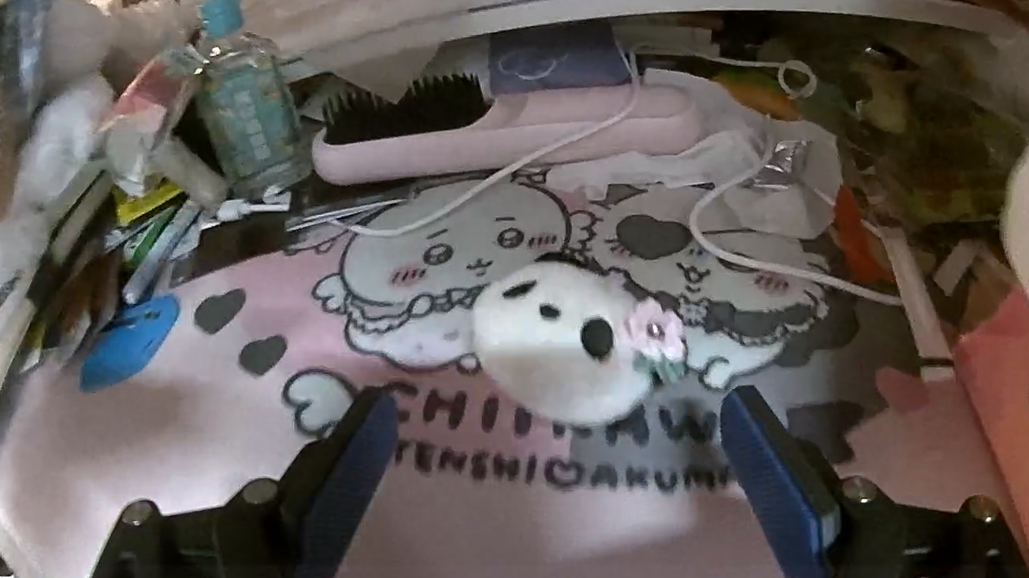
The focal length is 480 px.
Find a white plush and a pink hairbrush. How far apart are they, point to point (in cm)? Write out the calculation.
White plush: pixel (533, 354), depth ≈ 12.6 cm
Pink hairbrush: pixel (441, 127), depth ≈ 20.9 cm
Difference in the image plane ≈ 9.8 cm
Depth difference = 20.9 - 12.6 = 8.3 cm
Total distance = √(difference in the image plane² + depth difference²) = √(9.8² + 8.3²) = 12.8 cm
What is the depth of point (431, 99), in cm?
21.0
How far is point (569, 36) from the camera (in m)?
0.26
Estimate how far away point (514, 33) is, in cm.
27.2
